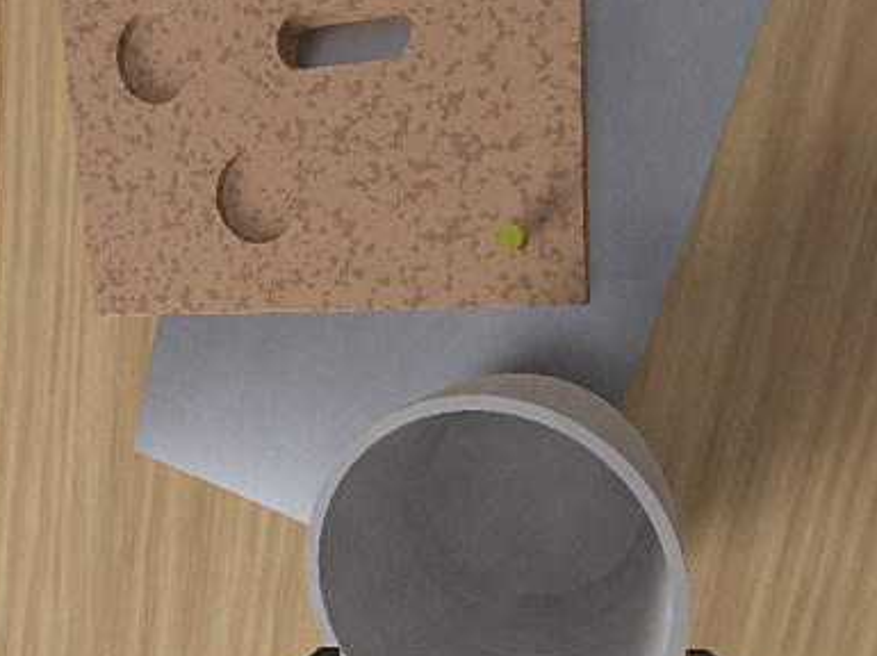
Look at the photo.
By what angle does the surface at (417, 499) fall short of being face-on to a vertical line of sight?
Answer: 77 deg
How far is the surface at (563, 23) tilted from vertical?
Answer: 90 deg
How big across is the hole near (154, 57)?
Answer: 0.035 m
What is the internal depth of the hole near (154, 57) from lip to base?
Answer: 0.004 m
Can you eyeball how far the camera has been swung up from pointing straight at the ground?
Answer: 19 deg
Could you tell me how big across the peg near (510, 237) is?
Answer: 0.008 m
